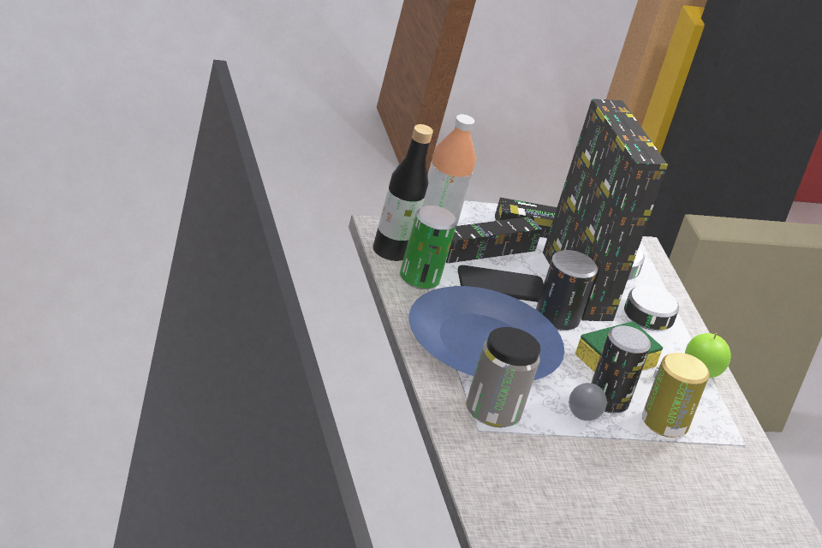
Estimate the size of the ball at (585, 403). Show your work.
True span ≈ 5.5 cm
Endpoints: (574, 415), (600, 389)
Apparent span = √((600 - 574)² + (415 - 389)²) = 37 px
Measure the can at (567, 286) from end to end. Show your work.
True span ≈ 12.3 cm
Endpoints: (554, 325), (579, 252)
Apparent span = √((579 - 554)² + (325 - 252)²) = 77 px
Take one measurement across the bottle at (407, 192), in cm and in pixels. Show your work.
True span ≈ 5.8 cm
Endpoints: (388, 187), (423, 197)
Apparent span = √((423 - 388)² + (197 - 187)²) = 36 px
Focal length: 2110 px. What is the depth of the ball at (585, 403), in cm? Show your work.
Distance = focal length · true span / apparent span = 2110 · 5.5 / 37 = 313.6 cm
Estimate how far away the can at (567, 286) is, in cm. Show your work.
Distance = focal length · true span / apparent span = 2110 · 12.3 / 77 = 337.1 cm
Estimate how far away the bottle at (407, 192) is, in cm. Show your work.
Distance = focal length · true span / apparent span = 2110 · 5.8 / 36 = 339.9 cm
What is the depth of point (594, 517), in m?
2.962
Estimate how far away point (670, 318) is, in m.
3.392
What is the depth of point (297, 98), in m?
5.708
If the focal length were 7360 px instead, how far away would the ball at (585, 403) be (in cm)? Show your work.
Distance = focal length · true span / apparent span = 7360 · 5.5 / 37 = 1094.1 cm
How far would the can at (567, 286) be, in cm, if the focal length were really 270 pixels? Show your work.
Distance = focal length · true span / apparent span = 270 · 12.3 / 77 = 43.1 cm
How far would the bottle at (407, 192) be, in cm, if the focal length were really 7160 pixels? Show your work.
Distance = focal length · true span / apparent span = 7160 · 5.8 / 36 = 1153.6 cm
